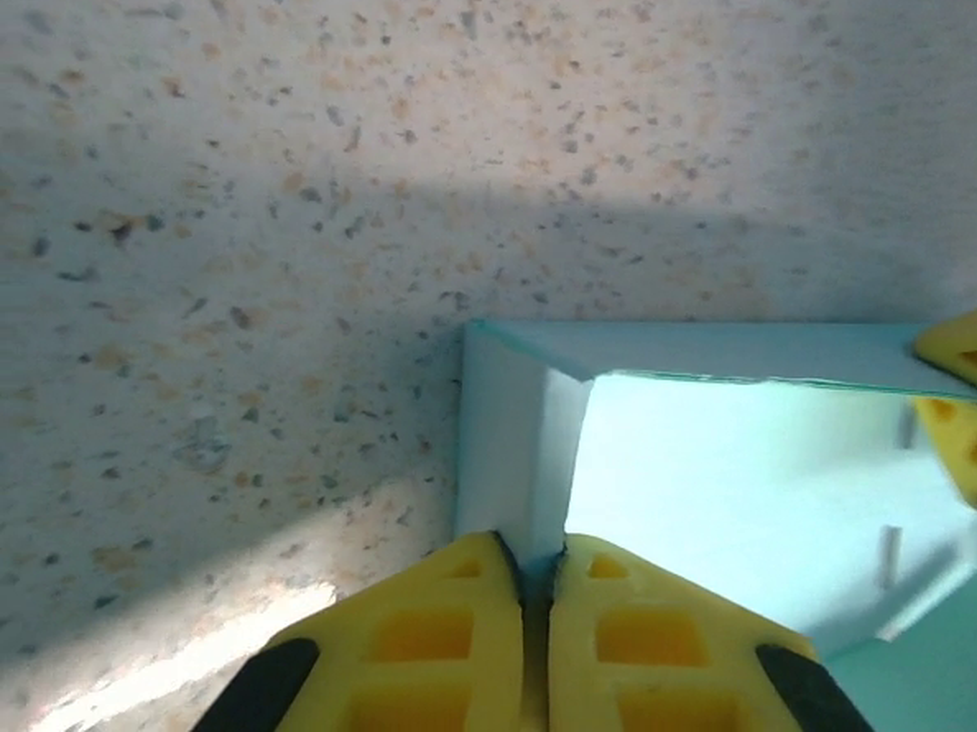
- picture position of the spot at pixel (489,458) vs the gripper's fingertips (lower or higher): higher
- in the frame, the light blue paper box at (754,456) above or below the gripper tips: above
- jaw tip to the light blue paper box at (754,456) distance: 9 cm
